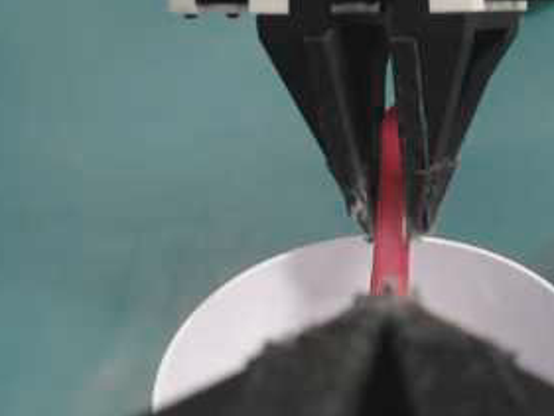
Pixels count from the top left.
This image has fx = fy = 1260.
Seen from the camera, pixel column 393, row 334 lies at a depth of 100mm.
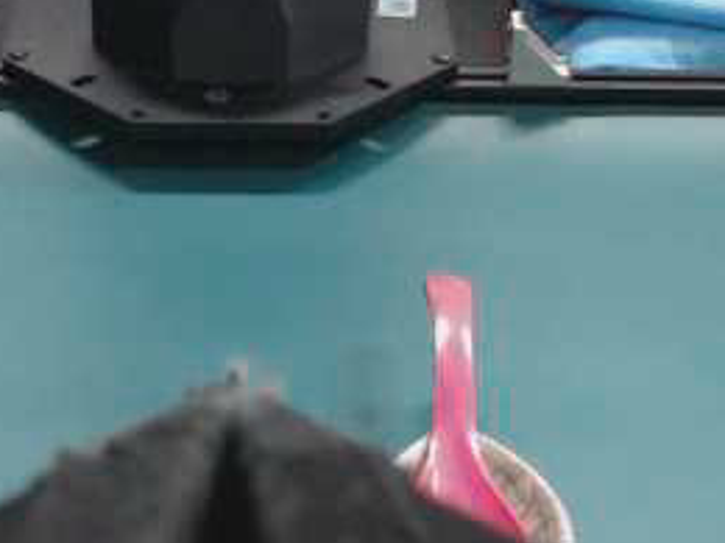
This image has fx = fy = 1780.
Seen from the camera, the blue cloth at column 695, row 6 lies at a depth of 993mm.
